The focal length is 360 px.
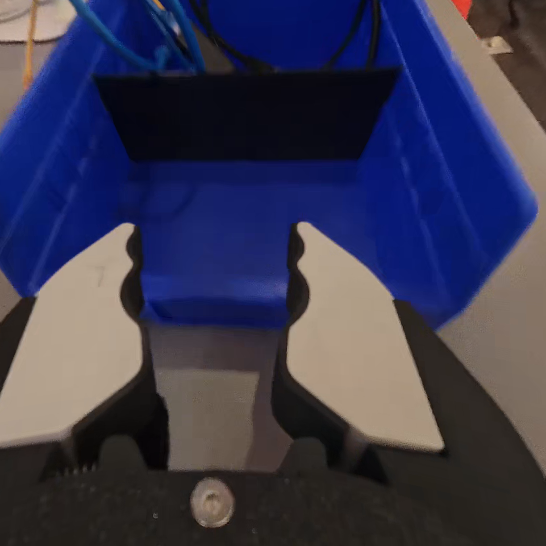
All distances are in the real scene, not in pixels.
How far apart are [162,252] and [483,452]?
0.670ft

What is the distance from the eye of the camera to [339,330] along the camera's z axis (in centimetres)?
8.6

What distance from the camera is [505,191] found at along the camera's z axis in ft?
0.483

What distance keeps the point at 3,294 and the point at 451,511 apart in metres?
0.253

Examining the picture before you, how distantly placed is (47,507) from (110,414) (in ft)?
0.061

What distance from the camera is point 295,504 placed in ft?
0.171

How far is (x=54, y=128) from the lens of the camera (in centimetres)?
17.6

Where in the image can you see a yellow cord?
(34, 24)

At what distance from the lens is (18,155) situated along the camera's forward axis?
0.488 ft

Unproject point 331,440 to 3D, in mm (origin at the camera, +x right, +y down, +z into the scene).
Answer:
(9, 30, 71)

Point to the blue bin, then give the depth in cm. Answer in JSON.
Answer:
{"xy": [47, 177], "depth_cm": 16.9}

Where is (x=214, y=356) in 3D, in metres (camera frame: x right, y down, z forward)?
(-0.036, 0.046, 0.203)

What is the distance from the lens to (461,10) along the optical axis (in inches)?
60.56

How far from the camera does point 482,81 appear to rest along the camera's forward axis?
0.356m

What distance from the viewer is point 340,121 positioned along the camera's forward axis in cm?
25.1

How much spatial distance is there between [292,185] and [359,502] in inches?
9.41
